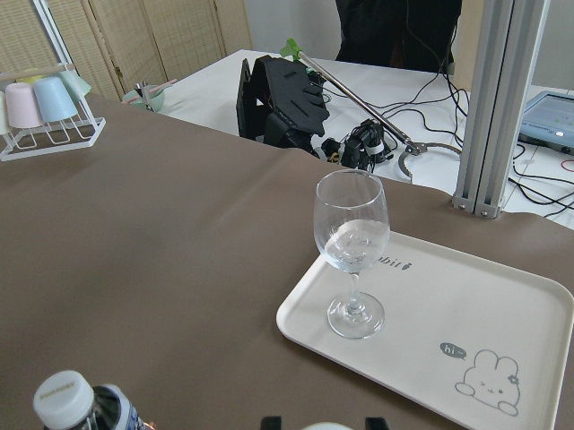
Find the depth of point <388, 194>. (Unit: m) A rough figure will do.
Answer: roughly 0.69 metres
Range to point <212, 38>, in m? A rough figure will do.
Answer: roughly 2.30 metres
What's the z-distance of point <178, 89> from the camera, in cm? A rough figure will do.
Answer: roughly 147 centimetres
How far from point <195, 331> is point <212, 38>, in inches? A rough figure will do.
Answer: roughly 83 inches
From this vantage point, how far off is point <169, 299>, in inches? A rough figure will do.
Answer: roughly 23 inches
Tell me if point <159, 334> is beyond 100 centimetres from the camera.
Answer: no
